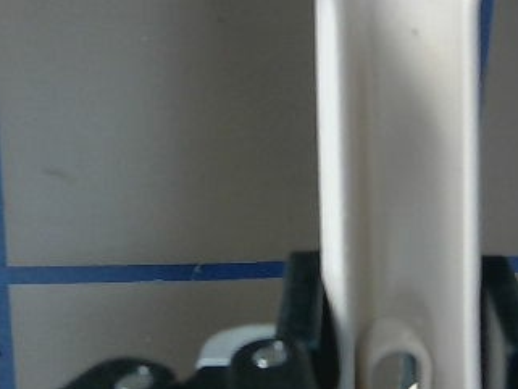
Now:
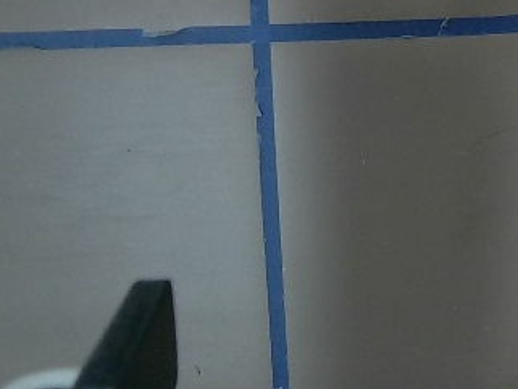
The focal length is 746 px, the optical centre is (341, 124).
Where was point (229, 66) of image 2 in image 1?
out of view
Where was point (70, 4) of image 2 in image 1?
out of view
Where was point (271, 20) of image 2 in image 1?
[10, 262]
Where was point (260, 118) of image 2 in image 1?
out of view
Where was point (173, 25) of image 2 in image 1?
out of view
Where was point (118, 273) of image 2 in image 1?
out of view
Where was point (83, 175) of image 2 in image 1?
out of view
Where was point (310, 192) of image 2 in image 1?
out of view
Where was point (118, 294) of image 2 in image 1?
out of view
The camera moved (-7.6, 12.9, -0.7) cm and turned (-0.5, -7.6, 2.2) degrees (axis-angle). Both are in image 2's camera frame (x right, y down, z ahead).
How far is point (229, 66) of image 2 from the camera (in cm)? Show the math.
Match in image 1: out of view, so can't triangulate
Depth by eye ≈ 41.0 cm
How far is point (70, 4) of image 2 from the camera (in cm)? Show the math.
Match in image 1: out of view, so can't triangulate
Depth by eye ≈ 40.2 cm
